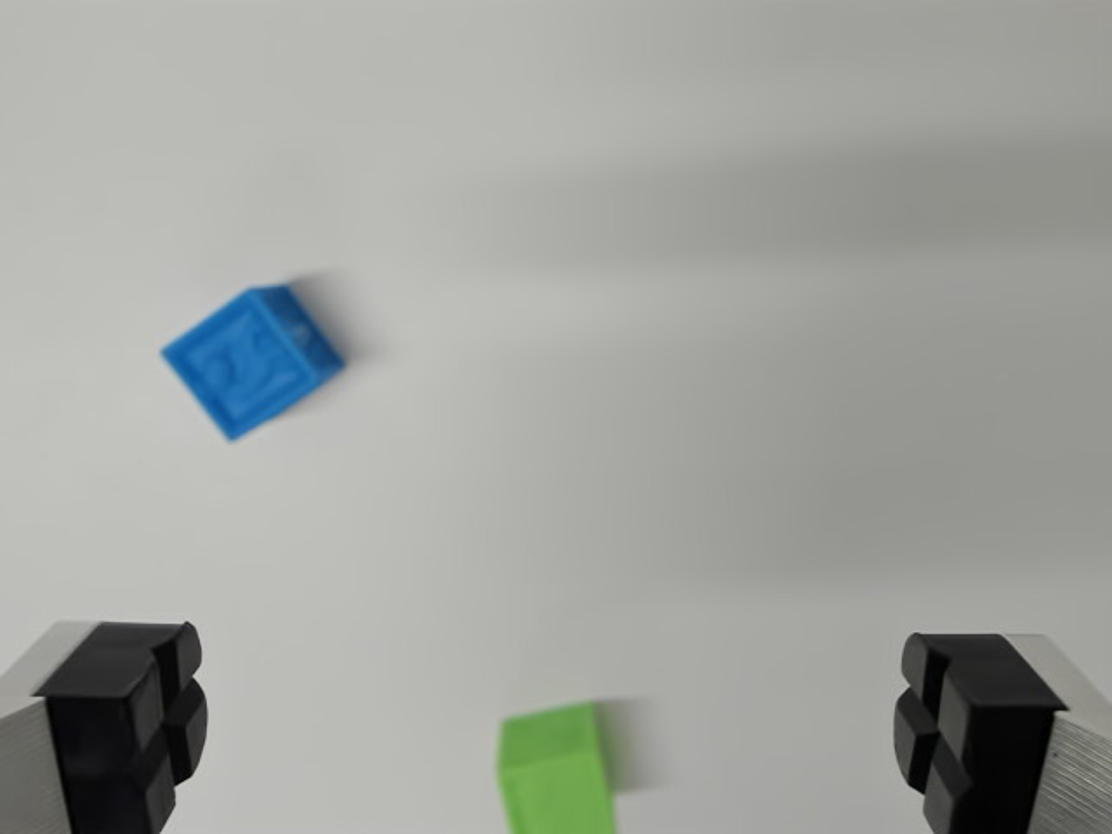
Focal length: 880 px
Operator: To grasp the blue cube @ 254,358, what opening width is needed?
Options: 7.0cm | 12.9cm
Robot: 7.0cm
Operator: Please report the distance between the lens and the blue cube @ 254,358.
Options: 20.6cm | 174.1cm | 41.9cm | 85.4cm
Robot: 41.9cm
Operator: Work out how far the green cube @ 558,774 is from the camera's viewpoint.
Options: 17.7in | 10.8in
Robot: 17.7in
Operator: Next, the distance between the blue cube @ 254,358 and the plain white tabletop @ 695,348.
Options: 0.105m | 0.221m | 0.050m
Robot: 0.221m
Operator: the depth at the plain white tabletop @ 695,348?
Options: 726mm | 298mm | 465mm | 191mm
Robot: 465mm
